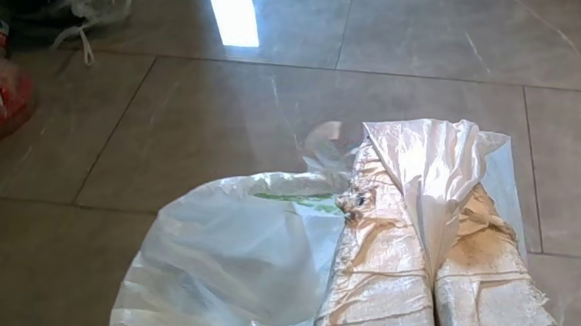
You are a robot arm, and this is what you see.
I need to know which of point 555,164 and point 191,88 is farther from the camera.
Point 191,88.
In this picture, how far from the camera is point 572,53?
Roughly 1079 millimeters.
Please tell me the depth of point 223,1 as seen from the camera.
Roughly 1322 millimeters.
Tell me the distance from the viewpoint to point 299,105.
Roughly 1055 millimeters.
